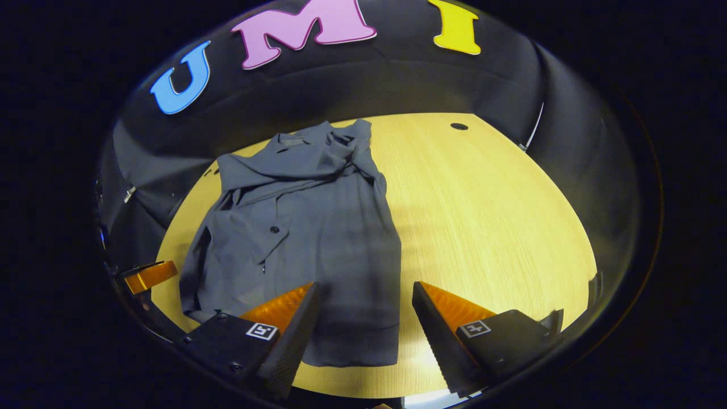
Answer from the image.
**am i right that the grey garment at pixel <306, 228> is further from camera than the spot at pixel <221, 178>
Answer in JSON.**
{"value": false}

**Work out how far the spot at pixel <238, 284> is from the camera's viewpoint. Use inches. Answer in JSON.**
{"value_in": 8}

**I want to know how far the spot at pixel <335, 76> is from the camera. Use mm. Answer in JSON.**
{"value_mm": 366}

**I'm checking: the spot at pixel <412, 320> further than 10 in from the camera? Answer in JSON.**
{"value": false}

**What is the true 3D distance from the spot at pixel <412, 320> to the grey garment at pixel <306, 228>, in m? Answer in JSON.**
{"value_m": 0.20}

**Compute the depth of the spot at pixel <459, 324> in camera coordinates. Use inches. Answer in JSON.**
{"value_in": 3}

